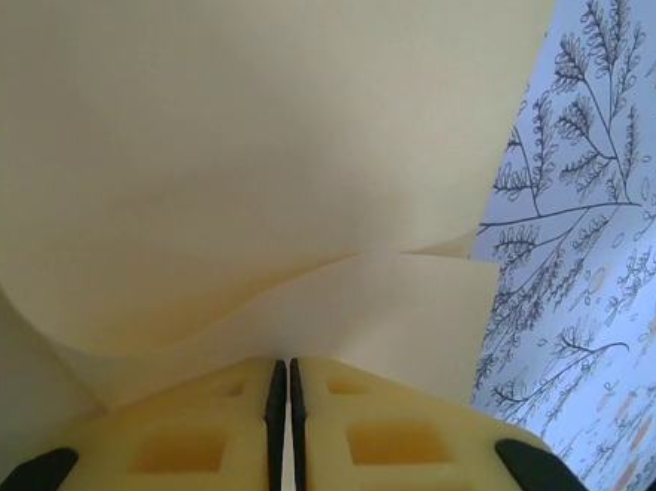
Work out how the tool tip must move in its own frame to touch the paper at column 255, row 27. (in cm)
Left: 0.4 cm, then up: 5.7 cm, then forward: 0.1 cm.
